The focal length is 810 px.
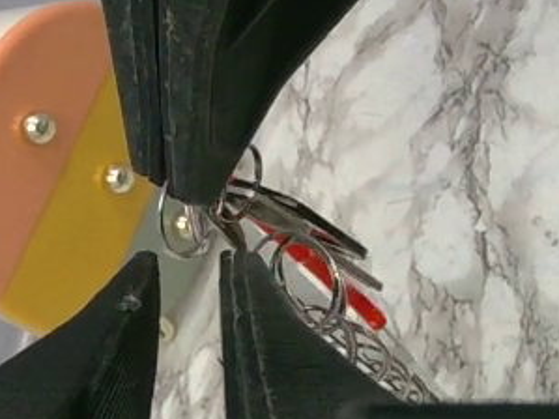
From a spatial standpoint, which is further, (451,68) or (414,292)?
(451,68)

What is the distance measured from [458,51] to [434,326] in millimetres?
213

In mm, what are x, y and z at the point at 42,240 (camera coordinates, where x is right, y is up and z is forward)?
(-156, -20, 524)

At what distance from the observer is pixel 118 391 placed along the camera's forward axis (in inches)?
3.51

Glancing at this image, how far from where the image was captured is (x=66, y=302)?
546 mm

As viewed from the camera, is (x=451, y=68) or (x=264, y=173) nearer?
(x=451, y=68)

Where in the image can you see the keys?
(300, 234)

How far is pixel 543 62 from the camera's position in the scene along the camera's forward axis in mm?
574

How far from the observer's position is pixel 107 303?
0.374 feet

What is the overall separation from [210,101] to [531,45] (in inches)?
19.50

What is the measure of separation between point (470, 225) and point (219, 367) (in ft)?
0.70

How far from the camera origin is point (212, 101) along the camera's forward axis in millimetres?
138

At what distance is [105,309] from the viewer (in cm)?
11.1

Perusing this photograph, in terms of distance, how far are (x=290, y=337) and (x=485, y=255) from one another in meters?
0.46

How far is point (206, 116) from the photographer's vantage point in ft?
0.46

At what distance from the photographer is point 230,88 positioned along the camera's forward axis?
0.14 meters

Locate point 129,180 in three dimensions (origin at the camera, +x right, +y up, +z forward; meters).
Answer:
(-0.105, 0.020, 0.559)
